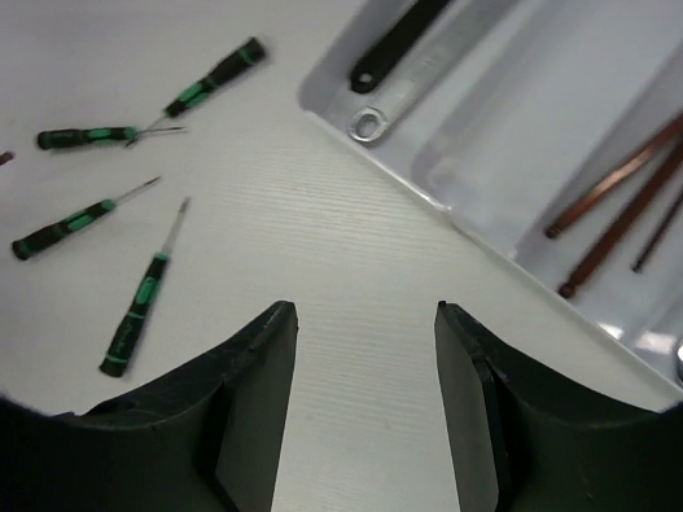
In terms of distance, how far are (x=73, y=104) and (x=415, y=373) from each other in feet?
1.26

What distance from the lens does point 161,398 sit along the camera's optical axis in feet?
0.26

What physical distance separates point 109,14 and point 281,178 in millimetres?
254

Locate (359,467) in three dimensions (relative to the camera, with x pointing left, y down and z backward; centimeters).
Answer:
(-1.2, 13.4, -32.6)

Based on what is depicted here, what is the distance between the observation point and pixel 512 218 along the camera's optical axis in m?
0.32

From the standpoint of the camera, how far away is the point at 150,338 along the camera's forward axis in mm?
395

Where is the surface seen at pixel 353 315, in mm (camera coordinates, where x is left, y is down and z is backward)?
(-8, 40, -344)

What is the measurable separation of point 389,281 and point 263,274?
0.09 metres

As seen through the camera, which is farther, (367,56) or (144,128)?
(144,128)

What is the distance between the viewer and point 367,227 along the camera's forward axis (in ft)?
1.15

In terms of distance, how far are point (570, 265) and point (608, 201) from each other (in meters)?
0.04

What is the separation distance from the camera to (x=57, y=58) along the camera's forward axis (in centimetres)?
48.3

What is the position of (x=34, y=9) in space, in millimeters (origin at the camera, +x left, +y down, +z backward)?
(304, -244, -507)

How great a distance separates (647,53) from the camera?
303 mm

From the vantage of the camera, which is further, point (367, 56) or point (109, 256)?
point (109, 256)

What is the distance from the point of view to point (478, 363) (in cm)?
9.4

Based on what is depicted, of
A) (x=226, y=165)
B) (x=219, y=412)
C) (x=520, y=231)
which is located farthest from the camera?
(x=226, y=165)

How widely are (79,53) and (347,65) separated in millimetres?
277

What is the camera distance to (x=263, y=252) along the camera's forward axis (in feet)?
1.23

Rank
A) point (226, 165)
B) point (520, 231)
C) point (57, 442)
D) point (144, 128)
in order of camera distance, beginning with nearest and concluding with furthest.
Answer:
point (57, 442) → point (520, 231) → point (226, 165) → point (144, 128)

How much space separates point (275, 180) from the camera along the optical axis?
38.1 cm

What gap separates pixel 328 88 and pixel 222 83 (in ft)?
0.33

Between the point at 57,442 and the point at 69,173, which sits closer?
the point at 57,442
